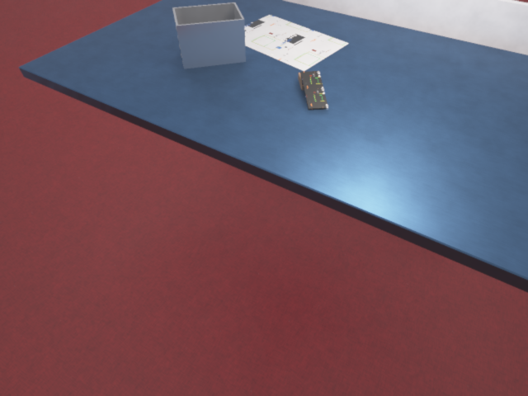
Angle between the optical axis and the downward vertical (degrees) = 41
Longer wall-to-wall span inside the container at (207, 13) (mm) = 151
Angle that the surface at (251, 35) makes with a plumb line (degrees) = 90
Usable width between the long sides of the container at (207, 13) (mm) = 101
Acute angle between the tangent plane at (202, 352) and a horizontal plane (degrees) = 0
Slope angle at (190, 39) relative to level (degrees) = 90
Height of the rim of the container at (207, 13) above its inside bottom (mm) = 100
